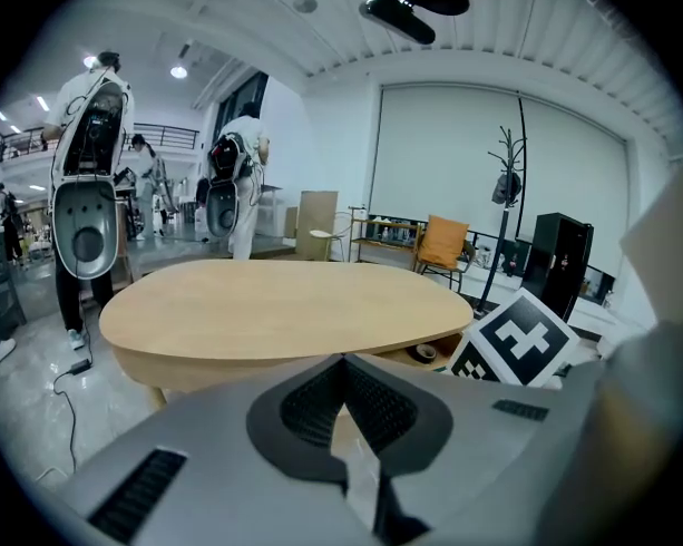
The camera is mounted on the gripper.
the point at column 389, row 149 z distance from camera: 1.78 metres
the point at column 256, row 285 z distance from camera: 0.41 metres
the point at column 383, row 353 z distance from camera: 0.36 metres
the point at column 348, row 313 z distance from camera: 0.34 metres
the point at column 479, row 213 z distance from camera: 1.46 metres
